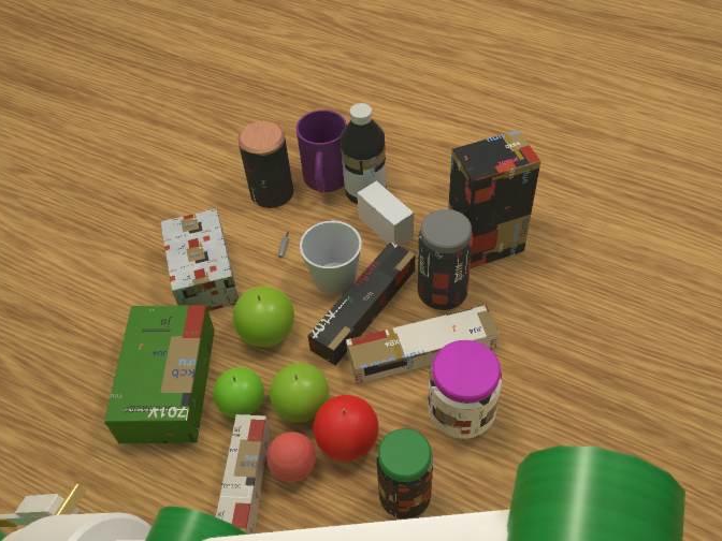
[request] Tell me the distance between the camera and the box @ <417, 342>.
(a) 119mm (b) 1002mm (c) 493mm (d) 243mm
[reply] b
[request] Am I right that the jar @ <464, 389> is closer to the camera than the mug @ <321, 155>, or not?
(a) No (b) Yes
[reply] b
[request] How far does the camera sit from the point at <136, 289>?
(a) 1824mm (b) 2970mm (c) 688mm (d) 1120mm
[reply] d
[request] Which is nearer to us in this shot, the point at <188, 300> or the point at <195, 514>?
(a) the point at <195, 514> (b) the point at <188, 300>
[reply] a
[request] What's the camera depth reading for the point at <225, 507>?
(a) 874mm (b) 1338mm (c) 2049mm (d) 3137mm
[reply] a
